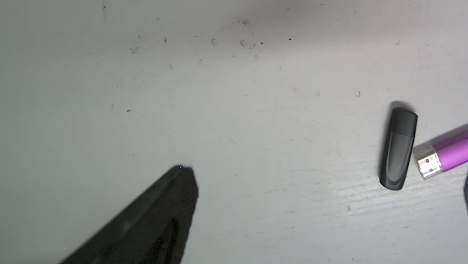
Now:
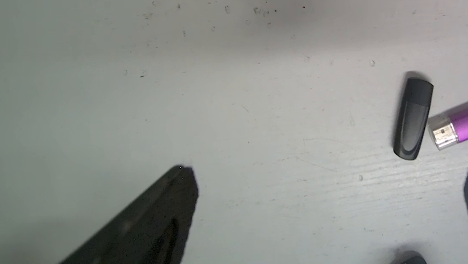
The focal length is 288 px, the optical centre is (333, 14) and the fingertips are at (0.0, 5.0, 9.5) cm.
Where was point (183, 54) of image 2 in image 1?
[170, 87]
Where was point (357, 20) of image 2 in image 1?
[343, 51]
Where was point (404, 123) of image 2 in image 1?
[389, 153]
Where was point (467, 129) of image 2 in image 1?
[451, 158]
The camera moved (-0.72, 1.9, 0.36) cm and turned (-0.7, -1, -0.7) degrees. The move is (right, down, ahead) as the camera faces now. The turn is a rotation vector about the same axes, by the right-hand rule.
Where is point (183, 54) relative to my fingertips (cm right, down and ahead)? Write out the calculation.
Same point in image 1: (170, 87)
Lens distortion: small, but non-square pixels can throw off triangulation
Depth ~ 21.3 cm
Right of the camera ~ -11.1 cm
Down from the camera ~ 2.7 cm
From the fingertips = (right, down, depth) - fingertips = (-11.1, 2.7, 21.3) - (0.0, 5.0, 9.5) = (-11.1, -2.3, 11.8) cm
Between the fingers? no
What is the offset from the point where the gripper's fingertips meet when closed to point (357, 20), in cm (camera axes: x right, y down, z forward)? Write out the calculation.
Same point in image 1: (343, 51)
Lens distortion: small, but non-square pixels can throw off triangulation
Depth ~ 21.0 cm
Right of the camera = (x - centre x) * depth / focal length = (357 - 333) * 21.0 / 288 = 1.8 cm
Down from the camera = (y - centre y) * depth / focal length = (20 - 14) * 21.0 / 288 = 0.4 cm
From the fingertips = (right, down, depth) - fingertips = (1.8, 0.4, 21.0) - (0.0, 5.0, 9.5) = (1.8, -4.6, 11.5) cm
Between the fingers? no
